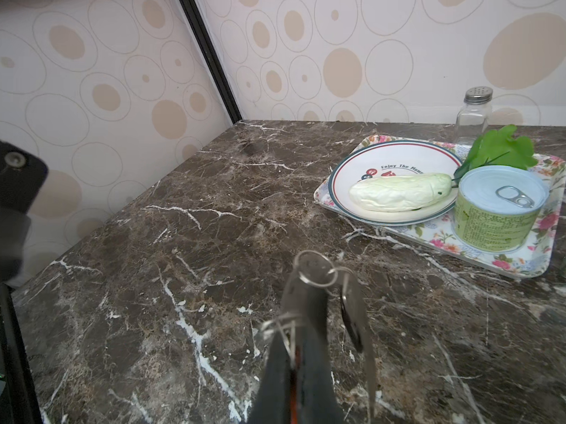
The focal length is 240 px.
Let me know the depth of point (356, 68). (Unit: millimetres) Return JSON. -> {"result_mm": 546}
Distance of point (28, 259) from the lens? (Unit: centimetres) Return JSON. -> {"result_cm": 56.7}
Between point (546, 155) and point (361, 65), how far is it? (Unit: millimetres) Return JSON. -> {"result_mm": 376}
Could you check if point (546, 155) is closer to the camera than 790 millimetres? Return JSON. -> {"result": true}
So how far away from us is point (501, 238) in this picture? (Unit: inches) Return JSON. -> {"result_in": 9.5}
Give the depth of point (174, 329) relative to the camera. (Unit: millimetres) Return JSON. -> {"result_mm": 328}
